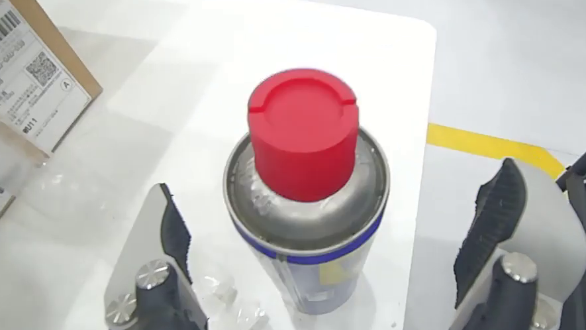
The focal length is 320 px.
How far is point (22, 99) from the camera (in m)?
0.279
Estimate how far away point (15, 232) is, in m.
0.270
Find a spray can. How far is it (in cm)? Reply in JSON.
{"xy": [307, 177], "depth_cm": 9.2}
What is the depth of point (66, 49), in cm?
31.0
